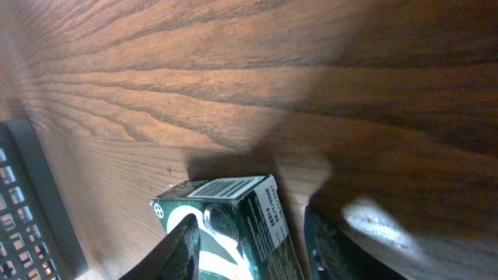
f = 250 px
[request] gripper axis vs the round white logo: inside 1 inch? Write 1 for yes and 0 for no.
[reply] 0
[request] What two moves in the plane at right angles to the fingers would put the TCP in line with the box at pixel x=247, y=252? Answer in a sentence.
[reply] Relative to where the gripper currently aims, the box lies 0.0 inches right and 0.2 inches down.
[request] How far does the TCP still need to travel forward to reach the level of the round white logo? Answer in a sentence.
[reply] Along the tool axis, the round white logo sits beyond the tool tip by 1.0 inches.
